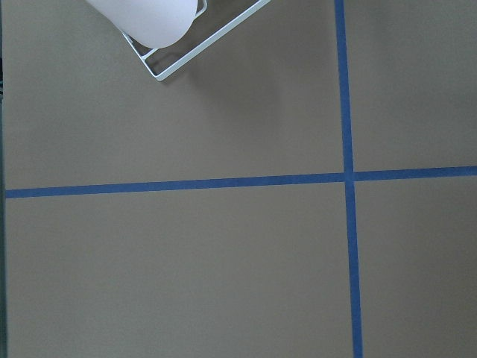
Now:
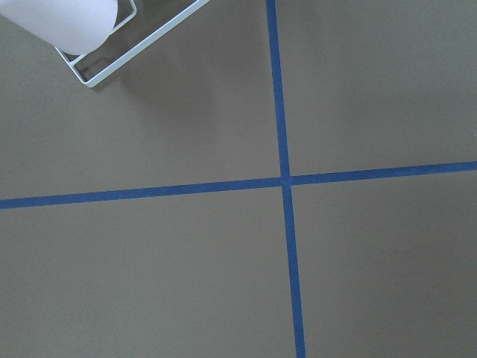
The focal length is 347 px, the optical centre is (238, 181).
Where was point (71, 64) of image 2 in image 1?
[142, 58]
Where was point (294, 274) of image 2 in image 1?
[354, 270]
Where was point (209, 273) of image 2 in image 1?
[269, 265]
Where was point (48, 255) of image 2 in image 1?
[114, 240]
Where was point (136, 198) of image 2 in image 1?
[199, 188]
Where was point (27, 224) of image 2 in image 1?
[96, 210]
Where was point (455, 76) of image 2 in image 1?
out of view
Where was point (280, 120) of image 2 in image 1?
[345, 115]
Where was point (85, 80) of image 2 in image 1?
[155, 73]
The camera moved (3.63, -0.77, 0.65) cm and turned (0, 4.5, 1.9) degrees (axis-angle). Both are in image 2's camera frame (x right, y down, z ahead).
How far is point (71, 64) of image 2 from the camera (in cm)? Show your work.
In image 1: (142, 58)
Lens distortion: small
Corrected for the turn = (142, 58) rotated by (0, -4.5, -1.9) degrees = (108, 59)
Parallax in x = 108 - 71 = 37 px
Pixels from centre = 108 - 238 = -130 px
Depth = (focal length * move right - pixels from centre * move ahead) / parallax = (347 * 3.63 - (-130) * 0.65) / 37 = (1259.61 - (-84.5)) / 37 = 1344.11 / 37 = 36.3 cm
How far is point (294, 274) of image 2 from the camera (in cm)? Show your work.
In image 1: (354, 270)
Lens distortion: small
Corrected for the turn = (354, 270) rotated by (0, -4.5, -1.9) degrees = (327, 265)
Parallax in x = 327 - 294 = 33 px
Pixels from centre = 327 - 238 = 89 px
Depth = (focal length * move right - pixels from centre * move ahead) / parallax = (347 * 3.63 - 89 * 0.65) / 33 = (1259.61 - 57.85) / 33 = 1201.76 / 33 = 36.4 cm
